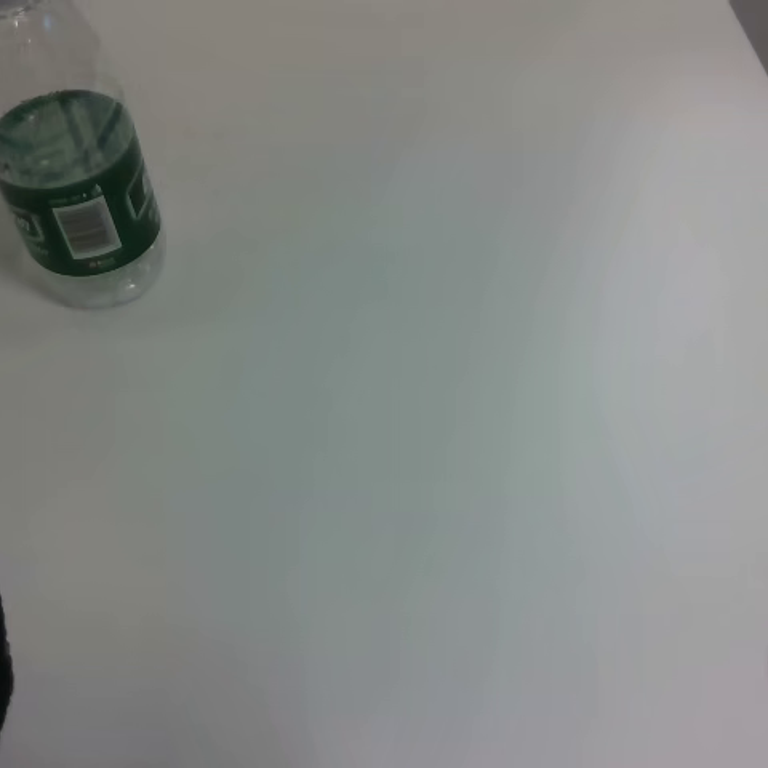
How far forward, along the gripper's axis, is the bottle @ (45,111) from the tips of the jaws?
Around 27.1 centimetres forward.
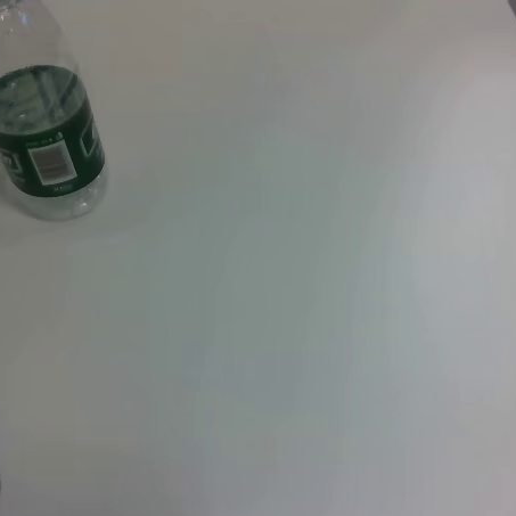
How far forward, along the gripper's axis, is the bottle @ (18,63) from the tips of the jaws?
Around 27.0 centimetres forward.
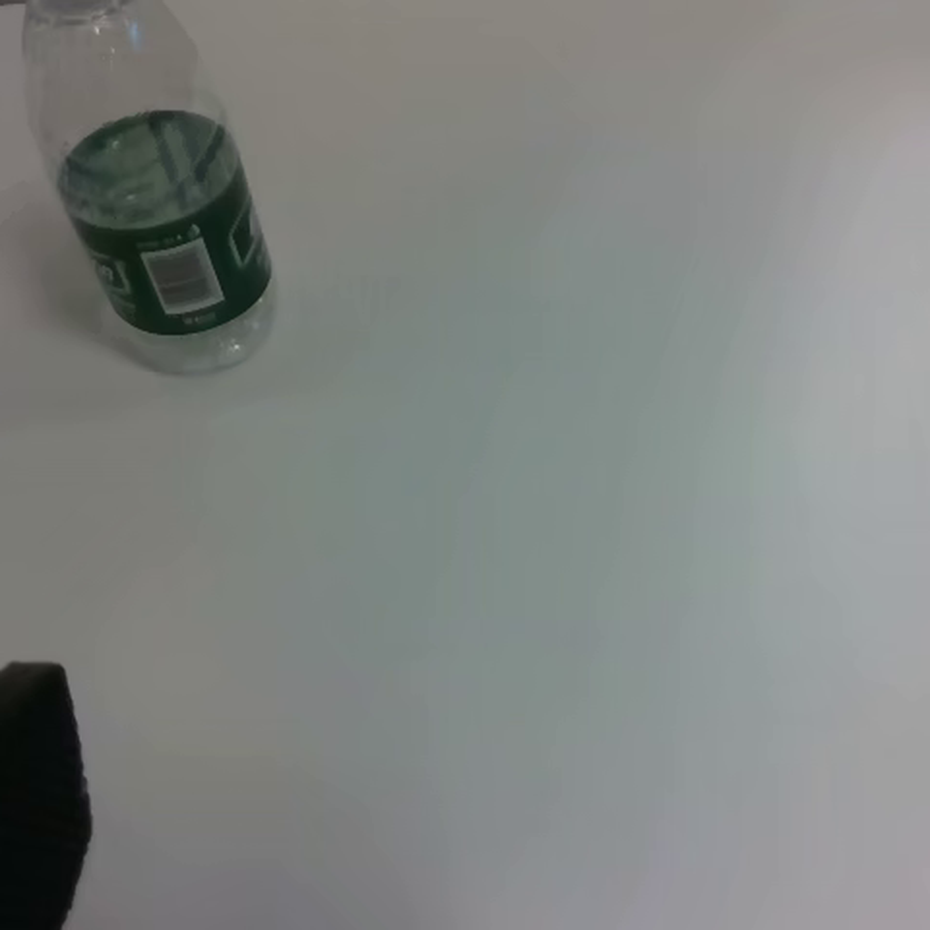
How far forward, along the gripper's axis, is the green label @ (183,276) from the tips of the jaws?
Around 29.0 centimetres forward.
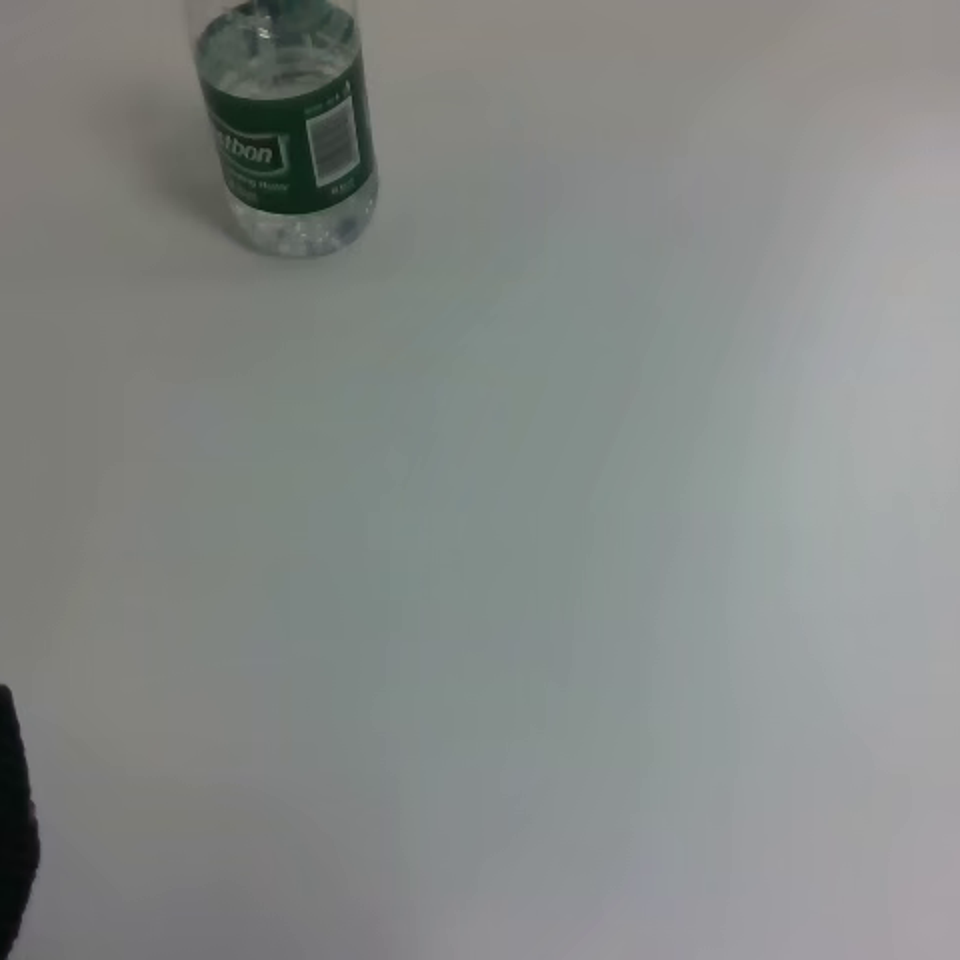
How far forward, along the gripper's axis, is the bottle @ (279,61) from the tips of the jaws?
Around 35.4 centimetres forward.
